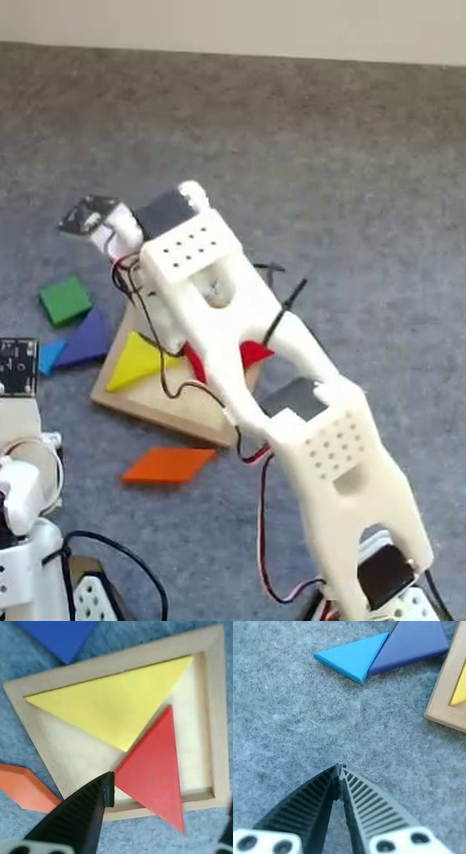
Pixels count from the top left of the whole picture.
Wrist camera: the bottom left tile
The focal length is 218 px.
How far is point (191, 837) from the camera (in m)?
0.196
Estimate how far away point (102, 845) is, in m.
0.213
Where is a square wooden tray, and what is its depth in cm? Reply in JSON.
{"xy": [215, 718], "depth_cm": 12.6}
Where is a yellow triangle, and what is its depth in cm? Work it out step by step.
Pixel: (114, 708)
Endpoints: (108, 675), (127, 750)
Size in the image = sqrt((127 - 108)^2 + (750 - 675)^2) = 77 px
True size: about 4.8 cm
Depth = focal length * true size / size in the image = 218 * 4.8 / 77 = 13.6 cm
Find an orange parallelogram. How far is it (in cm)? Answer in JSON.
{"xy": [15, 783], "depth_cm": 16.7}
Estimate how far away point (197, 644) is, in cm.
10.6
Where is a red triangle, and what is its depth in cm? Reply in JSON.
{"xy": [155, 772], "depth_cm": 14.8}
